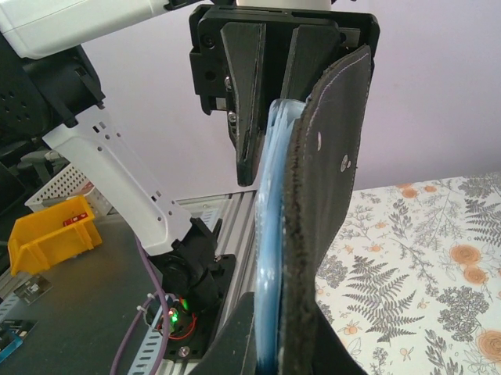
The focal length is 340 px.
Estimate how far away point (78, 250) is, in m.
0.737
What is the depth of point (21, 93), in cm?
32.6
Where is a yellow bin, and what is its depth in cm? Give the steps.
Location: (44, 239)
Edges: (9, 254), (94, 220)
Span in pixels = sqrt((94 - 9)**2 + (254 - 220)**2) = 92 px
Real span ~ 19.0 cm
Distance = focal length * real span / span in pixels = 340 * 19.0 / 92 = 70.2 cm
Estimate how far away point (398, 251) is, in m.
0.538
